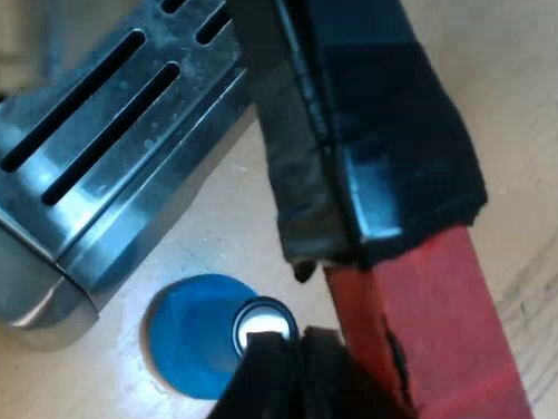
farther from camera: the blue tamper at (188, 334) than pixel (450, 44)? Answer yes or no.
no
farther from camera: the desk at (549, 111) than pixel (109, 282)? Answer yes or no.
yes
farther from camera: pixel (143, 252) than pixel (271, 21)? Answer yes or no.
yes
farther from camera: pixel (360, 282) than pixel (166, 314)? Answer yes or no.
no
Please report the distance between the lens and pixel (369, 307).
Pixel (369, 307) sits about 9.0 cm away.
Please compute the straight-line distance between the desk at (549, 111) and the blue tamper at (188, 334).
approx 23.8 cm
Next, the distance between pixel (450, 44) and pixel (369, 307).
29.0 cm
